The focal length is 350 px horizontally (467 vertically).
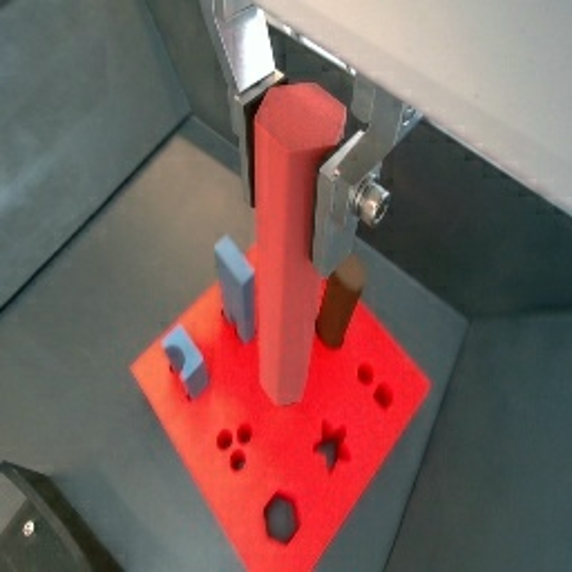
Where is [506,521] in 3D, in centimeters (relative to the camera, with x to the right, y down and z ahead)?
(20.1, 15.7, 30.7)

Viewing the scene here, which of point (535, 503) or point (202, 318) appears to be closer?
point (535, 503)

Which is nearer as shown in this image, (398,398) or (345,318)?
(345,318)

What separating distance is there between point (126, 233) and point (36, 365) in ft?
0.543

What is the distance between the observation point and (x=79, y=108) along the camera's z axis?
1.575ft

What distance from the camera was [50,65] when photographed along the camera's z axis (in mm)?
460

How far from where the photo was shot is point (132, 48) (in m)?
0.522

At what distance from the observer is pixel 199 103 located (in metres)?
0.565

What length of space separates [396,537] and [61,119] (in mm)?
567

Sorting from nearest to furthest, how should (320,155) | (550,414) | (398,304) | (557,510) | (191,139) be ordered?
1. (320,155)
2. (557,510)
3. (550,414)
4. (398,304)
5. (191,139)

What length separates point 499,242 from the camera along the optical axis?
39.4 cm

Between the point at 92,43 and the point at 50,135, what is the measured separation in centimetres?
11.8

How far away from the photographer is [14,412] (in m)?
0.392

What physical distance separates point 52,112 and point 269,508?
465 millimetres

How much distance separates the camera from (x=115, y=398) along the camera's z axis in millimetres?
403

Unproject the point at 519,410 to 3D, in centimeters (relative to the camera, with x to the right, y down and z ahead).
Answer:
(24.7, 9.6, 35.5)

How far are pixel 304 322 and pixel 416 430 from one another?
0.944ft

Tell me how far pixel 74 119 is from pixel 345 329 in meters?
0.423

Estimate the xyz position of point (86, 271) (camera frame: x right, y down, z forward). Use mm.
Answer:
(-259, -15, 464)

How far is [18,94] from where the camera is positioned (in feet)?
1.445

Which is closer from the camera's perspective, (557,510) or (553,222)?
(557,510)

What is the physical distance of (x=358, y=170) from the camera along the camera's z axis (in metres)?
0.111

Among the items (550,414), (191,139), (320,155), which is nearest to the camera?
(320,155)
